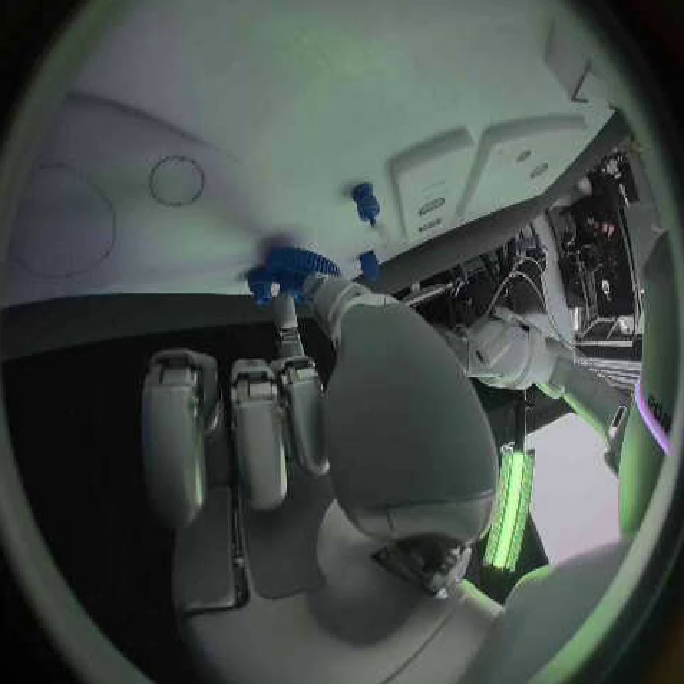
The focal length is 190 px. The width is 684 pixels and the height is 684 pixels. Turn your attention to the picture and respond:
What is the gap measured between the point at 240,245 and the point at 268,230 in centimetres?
2.2

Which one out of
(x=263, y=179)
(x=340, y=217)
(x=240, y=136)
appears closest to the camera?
(x=240, y=136)

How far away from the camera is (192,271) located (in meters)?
0.109

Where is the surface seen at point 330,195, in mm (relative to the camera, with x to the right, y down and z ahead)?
(-7, -72, 106)

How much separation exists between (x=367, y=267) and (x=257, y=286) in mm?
123

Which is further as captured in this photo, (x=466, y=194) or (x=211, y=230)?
(x=466, y=194)

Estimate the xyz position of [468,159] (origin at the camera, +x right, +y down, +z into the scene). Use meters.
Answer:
(0.086, -0.098, 0.092)

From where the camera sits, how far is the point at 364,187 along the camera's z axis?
0.105m

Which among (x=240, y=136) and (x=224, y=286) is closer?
(x=240, y=136)

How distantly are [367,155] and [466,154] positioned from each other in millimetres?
69

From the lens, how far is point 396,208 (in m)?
0.143

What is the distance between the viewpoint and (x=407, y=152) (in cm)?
8.7

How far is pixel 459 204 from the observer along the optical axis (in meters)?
0.151

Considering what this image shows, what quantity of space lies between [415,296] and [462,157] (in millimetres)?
1560

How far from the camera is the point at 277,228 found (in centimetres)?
11.5

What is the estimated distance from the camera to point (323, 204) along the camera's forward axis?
111mm

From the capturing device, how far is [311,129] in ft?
0.197

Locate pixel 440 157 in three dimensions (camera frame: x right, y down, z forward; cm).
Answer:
(5.9, -8.7, 8.6)

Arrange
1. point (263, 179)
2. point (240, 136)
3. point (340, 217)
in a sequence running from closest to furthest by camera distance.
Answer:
point (240, 136), point (263, 179), point (340, 217)

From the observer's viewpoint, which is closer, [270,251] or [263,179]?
[263,179]

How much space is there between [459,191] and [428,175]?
0.177 ft

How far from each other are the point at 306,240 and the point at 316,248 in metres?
0.020

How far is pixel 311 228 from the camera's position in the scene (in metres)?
0.132
